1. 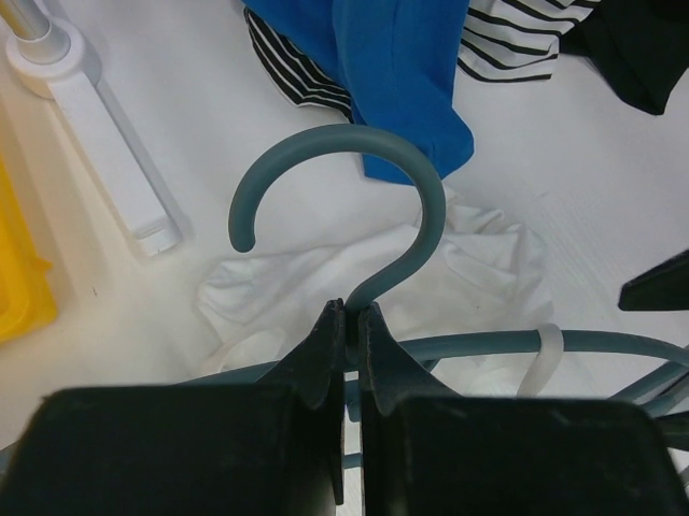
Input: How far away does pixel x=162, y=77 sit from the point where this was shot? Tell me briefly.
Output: Close to 14.0 in.
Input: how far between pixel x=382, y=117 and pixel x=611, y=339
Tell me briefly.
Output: Estimated: 8.7 in.
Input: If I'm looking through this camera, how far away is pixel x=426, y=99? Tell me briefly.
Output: 13.4 in, roughly.
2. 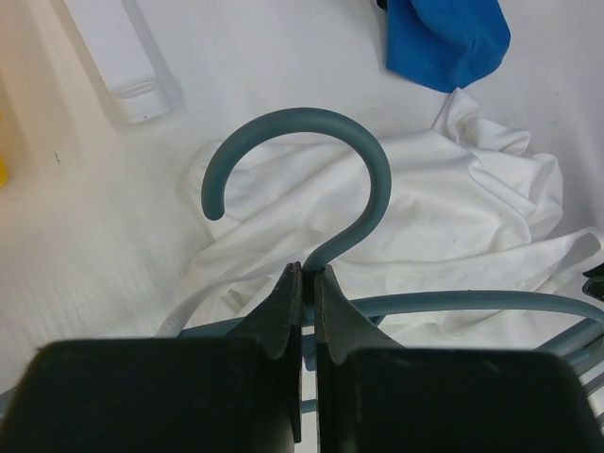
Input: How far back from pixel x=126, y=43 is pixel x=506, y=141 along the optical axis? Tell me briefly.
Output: Around 2.0 in, I think.
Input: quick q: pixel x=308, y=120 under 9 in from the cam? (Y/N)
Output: Y
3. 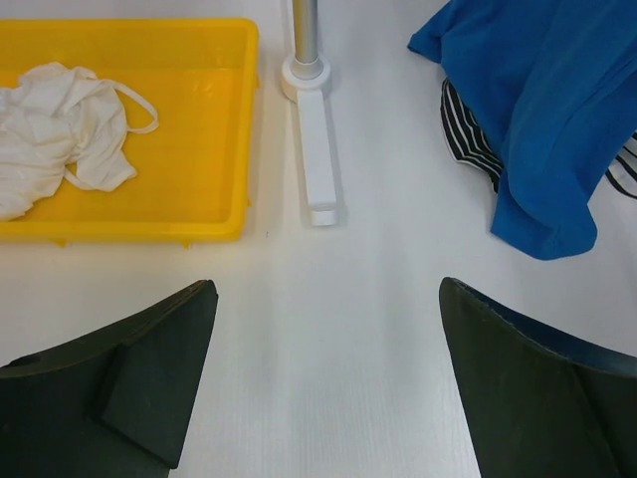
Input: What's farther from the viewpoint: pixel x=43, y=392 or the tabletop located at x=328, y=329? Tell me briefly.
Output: Farther: the tabletop located at x=328, y=329
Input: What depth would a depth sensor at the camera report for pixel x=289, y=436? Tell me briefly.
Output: Estimated at 13.0 in.
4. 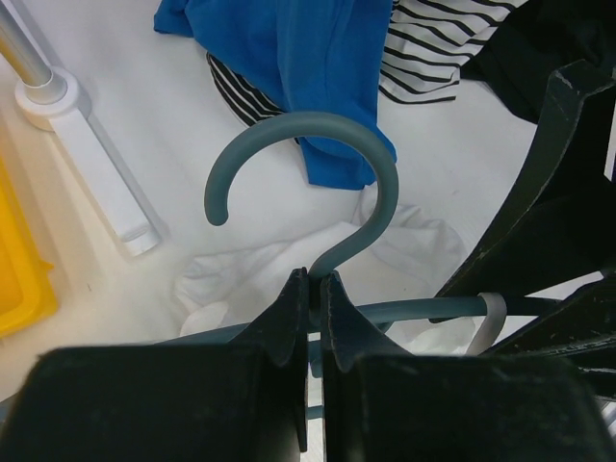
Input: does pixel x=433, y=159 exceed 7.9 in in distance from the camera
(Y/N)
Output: Y
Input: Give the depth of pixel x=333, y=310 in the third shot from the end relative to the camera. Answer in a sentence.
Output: Its depth is about 3.8 in.
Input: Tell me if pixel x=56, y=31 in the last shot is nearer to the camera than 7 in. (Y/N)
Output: N
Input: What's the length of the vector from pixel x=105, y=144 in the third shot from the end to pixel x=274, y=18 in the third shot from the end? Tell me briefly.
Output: About 5.5 in apart.
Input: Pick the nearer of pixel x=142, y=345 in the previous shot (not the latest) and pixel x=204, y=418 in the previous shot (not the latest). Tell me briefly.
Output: Pixel x=142, y=345 in the previous shot (not the latest).
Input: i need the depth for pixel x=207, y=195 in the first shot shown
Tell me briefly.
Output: Somewhere near 13.1 in.
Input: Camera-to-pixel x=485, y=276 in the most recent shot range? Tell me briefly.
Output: 6.5 in, roughly.
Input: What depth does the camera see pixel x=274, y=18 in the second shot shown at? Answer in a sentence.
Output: It's about 9.9 in away.
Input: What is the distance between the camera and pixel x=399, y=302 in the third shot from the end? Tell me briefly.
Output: 6.0 in from the camera.
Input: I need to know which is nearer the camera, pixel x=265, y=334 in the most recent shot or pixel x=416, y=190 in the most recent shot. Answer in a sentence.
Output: Pixel x=265, y=334 in the most recent shot sits closer.
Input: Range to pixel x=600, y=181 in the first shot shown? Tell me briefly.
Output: 15.1 in from the camera.
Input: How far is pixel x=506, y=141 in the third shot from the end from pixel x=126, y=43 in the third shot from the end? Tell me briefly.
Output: Roughly 10.0 in.
